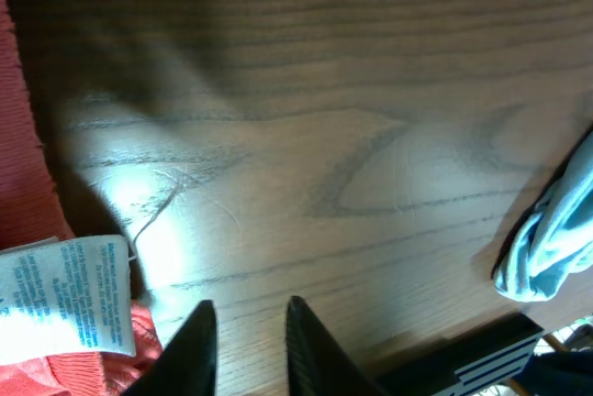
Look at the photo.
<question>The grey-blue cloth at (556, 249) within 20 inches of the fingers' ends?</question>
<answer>Yes</answer>
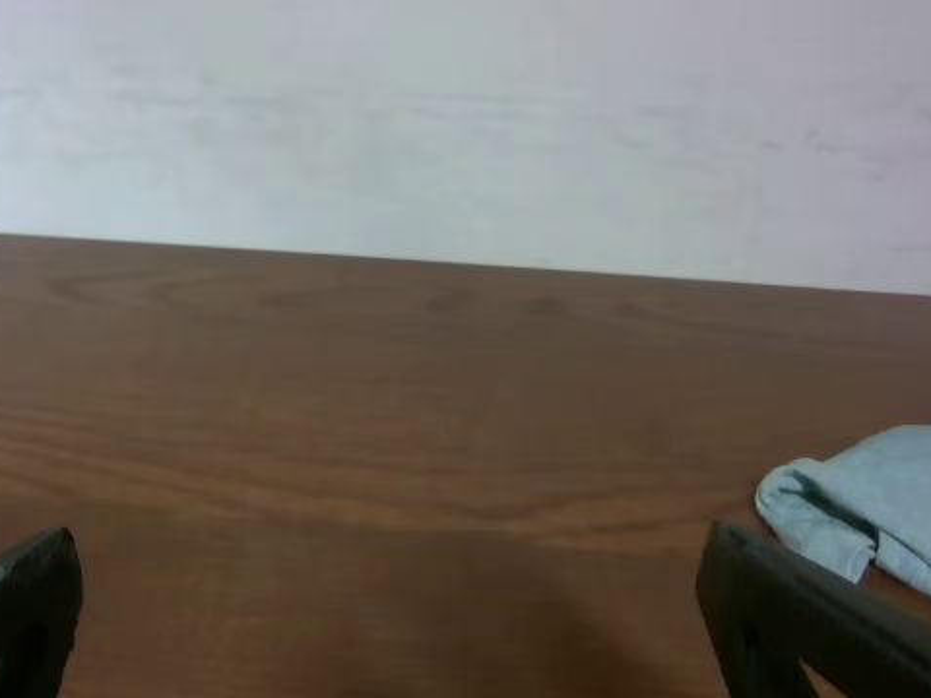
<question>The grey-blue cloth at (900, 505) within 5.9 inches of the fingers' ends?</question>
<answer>No</answer>
